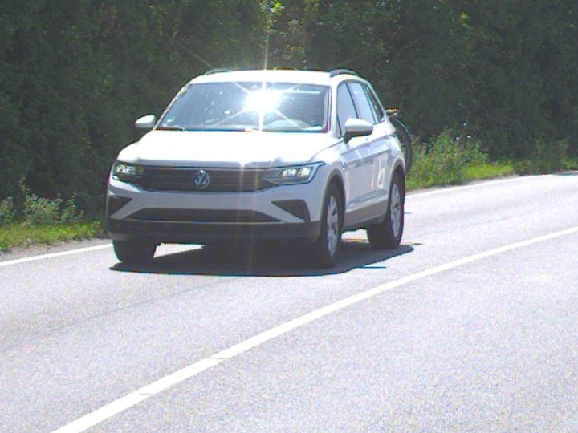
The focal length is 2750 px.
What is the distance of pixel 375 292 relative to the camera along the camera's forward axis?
20.3 meters

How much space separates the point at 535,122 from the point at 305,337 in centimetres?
3441

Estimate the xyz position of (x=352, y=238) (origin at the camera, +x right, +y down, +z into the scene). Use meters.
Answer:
(0.53, 0.18, 22.86)

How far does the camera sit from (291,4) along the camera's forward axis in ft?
127

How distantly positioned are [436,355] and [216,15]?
2044cm

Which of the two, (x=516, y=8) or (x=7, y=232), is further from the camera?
(x=516, y=8)

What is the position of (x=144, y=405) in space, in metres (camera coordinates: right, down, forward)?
(-0.70, 0.91, 13.44)

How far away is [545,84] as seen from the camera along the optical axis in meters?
52.2

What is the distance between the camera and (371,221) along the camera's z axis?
76.7ft

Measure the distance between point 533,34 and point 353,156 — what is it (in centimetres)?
2908

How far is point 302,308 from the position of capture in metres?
18.8

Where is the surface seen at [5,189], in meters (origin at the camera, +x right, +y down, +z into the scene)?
(-2.99, -0.29, 29.35)

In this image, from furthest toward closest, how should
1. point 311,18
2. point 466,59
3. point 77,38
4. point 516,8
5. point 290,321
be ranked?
1. point 516,8
2. point 466,59
3. point 311,18
4. point 77,38
5. point 290,321

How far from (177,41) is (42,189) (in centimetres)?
513

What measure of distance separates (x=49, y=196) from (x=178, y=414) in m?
13.0

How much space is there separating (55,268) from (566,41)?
101 ft

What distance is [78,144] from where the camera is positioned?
31.1m

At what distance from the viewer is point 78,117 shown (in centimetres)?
3114

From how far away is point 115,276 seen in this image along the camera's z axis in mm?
21637

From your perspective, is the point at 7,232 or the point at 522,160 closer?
the point at 7,232

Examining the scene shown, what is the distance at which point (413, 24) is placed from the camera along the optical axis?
1853 inches

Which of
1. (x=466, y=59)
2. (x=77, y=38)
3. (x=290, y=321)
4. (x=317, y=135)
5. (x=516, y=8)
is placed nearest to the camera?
(x=290, y=321)
